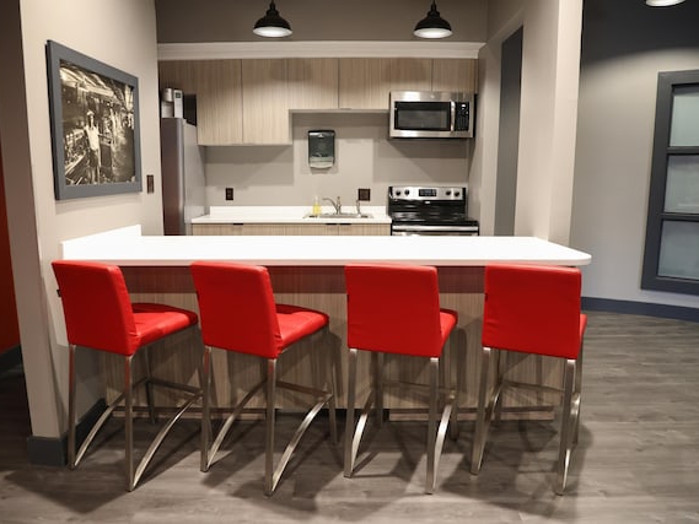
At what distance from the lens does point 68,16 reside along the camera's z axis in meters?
2.56

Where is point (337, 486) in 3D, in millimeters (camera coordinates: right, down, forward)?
(-51, 919, 2359)

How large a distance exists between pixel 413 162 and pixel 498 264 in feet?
10.5

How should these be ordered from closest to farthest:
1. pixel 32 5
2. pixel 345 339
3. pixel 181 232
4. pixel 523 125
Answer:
1. pixel 32 5
2. pixel 345 339
3. pixel 523 125
4. pixel 181 232

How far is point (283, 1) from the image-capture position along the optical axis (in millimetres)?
5106

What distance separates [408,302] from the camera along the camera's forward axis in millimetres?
2257

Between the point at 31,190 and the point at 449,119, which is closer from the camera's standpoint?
the point at 31,190

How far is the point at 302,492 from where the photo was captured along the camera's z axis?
7.59 feet

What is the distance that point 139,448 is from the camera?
266 centimetres

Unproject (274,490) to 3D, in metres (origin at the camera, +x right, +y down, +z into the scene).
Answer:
(-0.30, 0.92, 2.32)

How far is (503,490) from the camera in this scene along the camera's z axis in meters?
2.35

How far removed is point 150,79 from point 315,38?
195 centimetres

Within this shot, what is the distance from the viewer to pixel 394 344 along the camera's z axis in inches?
91.6

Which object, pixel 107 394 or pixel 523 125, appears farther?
pixel 523 125

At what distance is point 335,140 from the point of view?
5.39 meters

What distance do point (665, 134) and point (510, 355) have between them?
3.10 m

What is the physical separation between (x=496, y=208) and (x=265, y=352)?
3779 millimetres

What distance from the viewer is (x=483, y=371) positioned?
240 centimetres

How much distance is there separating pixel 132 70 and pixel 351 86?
2142mm

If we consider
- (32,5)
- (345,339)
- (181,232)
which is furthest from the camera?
(181,232)

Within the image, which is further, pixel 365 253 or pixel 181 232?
pixel 181 232

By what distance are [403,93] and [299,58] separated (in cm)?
95

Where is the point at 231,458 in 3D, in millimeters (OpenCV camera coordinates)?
(-527, 878, 2573)
